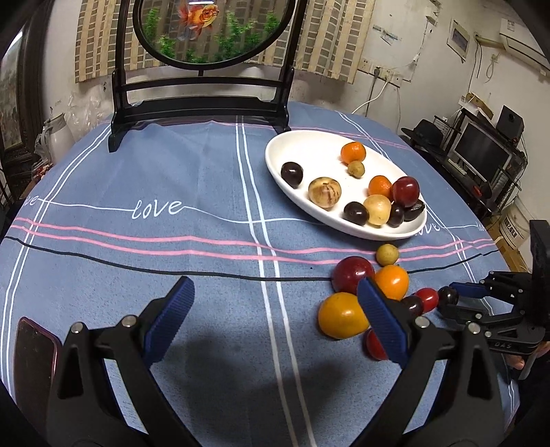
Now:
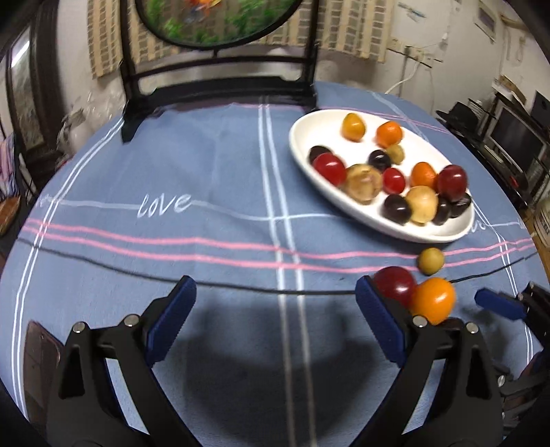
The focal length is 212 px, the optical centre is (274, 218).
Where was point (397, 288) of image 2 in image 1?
[356, 274]
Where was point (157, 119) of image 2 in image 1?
[142, 131]
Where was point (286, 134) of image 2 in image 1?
[262, 151]
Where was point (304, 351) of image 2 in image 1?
[285, 326]
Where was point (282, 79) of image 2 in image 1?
[258, 100]
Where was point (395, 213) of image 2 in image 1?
[354, 217]
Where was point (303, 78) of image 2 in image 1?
[277, 100]
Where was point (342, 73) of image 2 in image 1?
[312, 92]
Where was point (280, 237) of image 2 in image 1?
[259, 236]
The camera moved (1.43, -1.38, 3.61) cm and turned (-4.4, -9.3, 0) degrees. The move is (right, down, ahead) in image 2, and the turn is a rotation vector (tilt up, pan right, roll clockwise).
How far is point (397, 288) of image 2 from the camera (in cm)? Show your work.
Same point in image 1: (356, 274)
Lens distortion: too large to triangulate
Depth by eye ≈ 11.5 cm
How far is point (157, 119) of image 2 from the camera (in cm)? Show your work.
Same point in image 1: (142, 131)
Lens distortion: too large to triangulate
Depth by eye ≈ 32.5 cm
